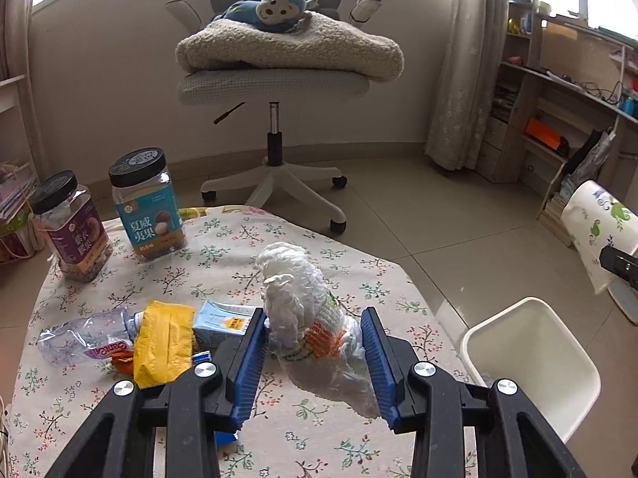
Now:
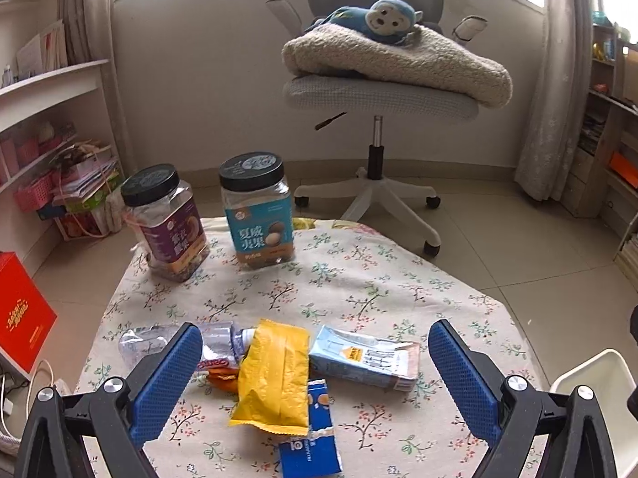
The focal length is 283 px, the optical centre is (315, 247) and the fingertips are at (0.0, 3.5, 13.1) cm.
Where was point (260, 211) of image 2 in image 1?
[145, 202]
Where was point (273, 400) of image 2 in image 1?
[160, 373]
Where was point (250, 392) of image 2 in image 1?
[141, 367]
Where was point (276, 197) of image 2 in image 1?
[158, 187]
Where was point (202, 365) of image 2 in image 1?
[105, 351]
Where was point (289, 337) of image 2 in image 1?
[173, 314]
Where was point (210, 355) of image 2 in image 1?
[111, 341]
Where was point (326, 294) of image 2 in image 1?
[214, 274]
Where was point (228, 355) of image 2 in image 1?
[126, 338]
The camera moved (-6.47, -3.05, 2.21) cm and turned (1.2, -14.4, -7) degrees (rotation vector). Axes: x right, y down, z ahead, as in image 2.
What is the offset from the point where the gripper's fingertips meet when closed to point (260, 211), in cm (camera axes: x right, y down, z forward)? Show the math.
Match in image 1: (145, 202)
Lens distortion: too large to triangulate
Depth by eye ~ 37.4 cm
Right of the camera ~ -7.4 cm
Down from the camera ~ -4.9 cm
From the fingertips = (right, down, depth) - fingertips = (-7.4, -4.9, 37.4) - (0.0, 3.5, 13.1) = (-7.4, -8.4, 24.3) cm
Would closing now pinch that exact spot? no
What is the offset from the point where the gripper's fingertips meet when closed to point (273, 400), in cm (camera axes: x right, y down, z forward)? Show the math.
Match in image 1: (160, 373)
Lens distortion: noticeable, but triangulation still works here
Without the rotation = (160, 373) rotated by (-1.2, 14.4, 7) degrees = (229, 353)
Parallax in y = 353 - 400 = -47 px
Pixels from centre = 353 - 247 = 106 px
Depth = (focal length * move down - pixels from centre * move ahead) / parallax = (283 * (-3.05) - 106 * 2.21) / (-47) = (-863.15 - 234.26) / (-47) = -1097.41 / (-47) = 23.3 cm
Right of the camera ~ -4.0 cm
Down from the camera ~ 14.2 cm
From the fingertips = (right, down, depth) - fingertips = (-4.0, 14.2, 23.3) - (0.0, 3.5, 13.1) = (-4.0, 10.7, 10.2) cm
Would closing now pinch that exact spot? no
